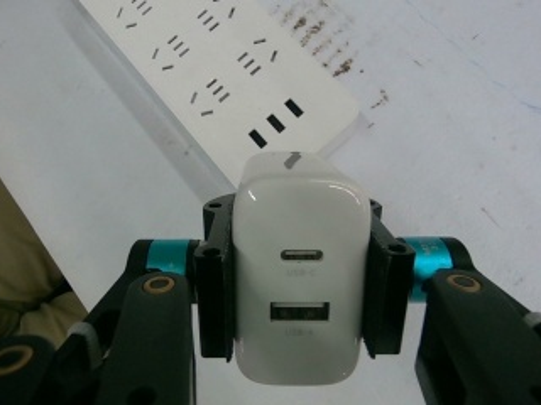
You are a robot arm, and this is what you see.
<question>Give the depth of pixel (469, 235) relative to the camera.</question>
<answer>224mm</answer>
<question>For this image, determine the depth of pixel (186, 21).</question>
<answer>233mm</answer>
<question>Distance of pixel (153, 162) from the lens?</question>
<answer>251mm</answer>
<question>How far off is pixel (350, 272) from whoever took this picture?</question>
<answer>86mm</answer>
<question>Taking depth into account, what's the distance between pixel (232, 189) and pixel (516, 230)?</question>
<answer>172mm</answer>
